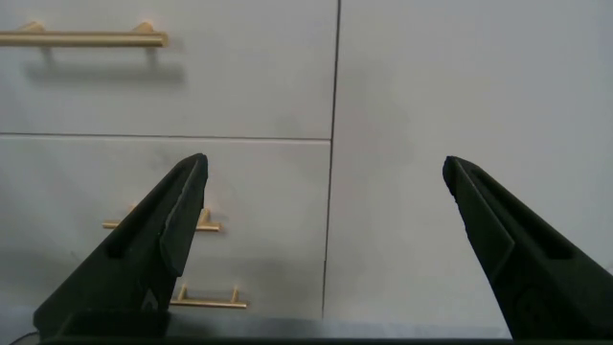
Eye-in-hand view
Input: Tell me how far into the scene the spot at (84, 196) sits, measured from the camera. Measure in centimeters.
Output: The depth is 37 cm.
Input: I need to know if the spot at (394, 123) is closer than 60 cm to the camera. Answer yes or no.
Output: yes
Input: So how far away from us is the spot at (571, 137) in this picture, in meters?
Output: The depth is 0.29 m.
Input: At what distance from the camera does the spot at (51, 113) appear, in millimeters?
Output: The camera is 289 mm from the spot at (51, 113).
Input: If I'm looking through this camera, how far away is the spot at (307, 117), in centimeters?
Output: 28 cm, roughly.
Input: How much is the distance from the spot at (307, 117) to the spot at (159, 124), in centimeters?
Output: Roughly 14 cm in a straight line.
